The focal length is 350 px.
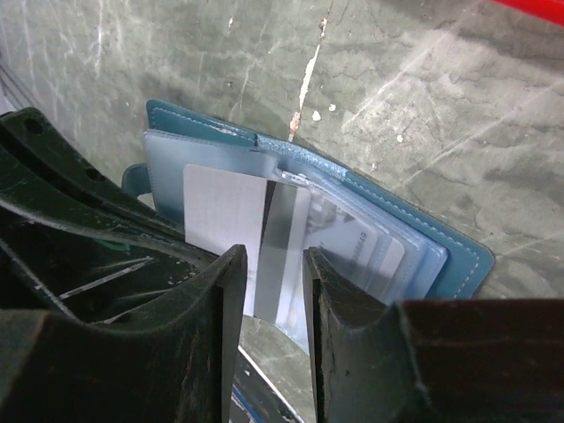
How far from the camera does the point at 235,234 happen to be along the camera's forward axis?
0.541 feet

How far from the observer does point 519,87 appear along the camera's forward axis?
8.7 cm

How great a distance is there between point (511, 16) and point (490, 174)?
41 millimetres

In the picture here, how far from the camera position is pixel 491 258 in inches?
4.16

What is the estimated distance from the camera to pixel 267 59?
0.144 metres

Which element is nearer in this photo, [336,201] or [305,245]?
[336,201]

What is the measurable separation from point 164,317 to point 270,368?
19.1 cm

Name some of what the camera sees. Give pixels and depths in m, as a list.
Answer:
- credit cards (223, 212): 0.160 m

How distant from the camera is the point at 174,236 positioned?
170 millimetres

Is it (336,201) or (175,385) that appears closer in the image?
(175,385)

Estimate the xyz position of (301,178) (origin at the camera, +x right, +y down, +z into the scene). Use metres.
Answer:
(0.008, -0.014, 0.142)

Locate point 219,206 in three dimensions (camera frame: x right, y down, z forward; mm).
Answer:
(-28, -2, 159)

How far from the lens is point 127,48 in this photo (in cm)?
22.3

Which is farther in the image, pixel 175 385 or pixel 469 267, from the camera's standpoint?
pixel 469 267

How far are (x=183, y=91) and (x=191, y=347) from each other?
16.4 cm

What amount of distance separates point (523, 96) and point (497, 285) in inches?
2.29

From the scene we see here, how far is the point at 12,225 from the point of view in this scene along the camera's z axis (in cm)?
15.0

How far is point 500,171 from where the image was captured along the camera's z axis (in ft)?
0.319
